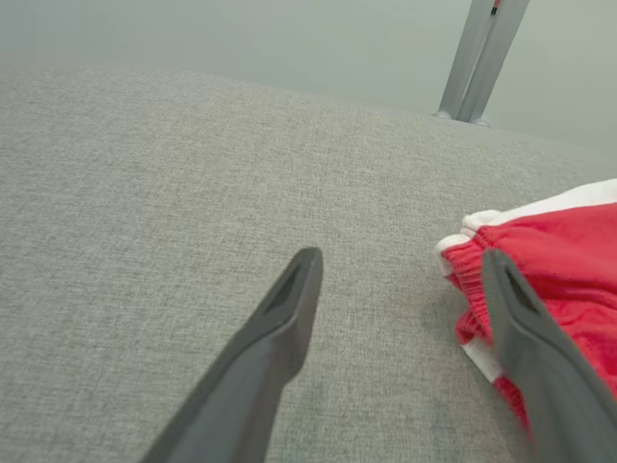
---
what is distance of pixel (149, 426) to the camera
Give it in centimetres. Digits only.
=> 13.8
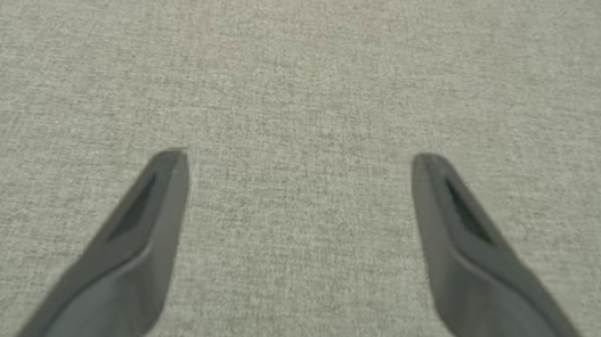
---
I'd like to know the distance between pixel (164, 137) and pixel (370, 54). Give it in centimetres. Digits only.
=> 9.6
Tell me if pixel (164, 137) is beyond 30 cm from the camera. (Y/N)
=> N
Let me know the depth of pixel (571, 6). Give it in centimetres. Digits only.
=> 28.5
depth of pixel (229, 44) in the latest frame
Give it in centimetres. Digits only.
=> 22.7
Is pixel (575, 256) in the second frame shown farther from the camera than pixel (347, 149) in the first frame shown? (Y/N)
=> N
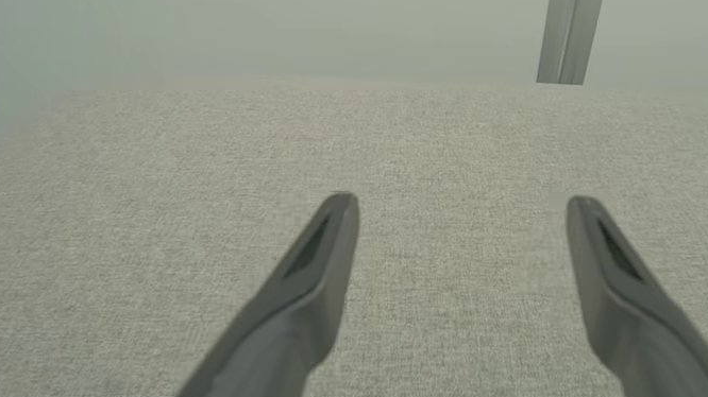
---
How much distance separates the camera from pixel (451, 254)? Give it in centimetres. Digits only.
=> 26.3
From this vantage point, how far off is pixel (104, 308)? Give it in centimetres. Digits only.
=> 25.5
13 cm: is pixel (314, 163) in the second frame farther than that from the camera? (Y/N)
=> Y
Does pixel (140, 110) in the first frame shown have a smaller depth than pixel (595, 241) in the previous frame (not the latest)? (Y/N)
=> N
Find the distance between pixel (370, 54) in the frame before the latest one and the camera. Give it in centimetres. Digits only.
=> 23.4
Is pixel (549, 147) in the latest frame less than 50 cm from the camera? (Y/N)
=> Y
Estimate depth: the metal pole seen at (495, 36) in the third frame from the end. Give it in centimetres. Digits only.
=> 53.8
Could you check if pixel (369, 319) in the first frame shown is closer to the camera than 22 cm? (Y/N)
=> Y
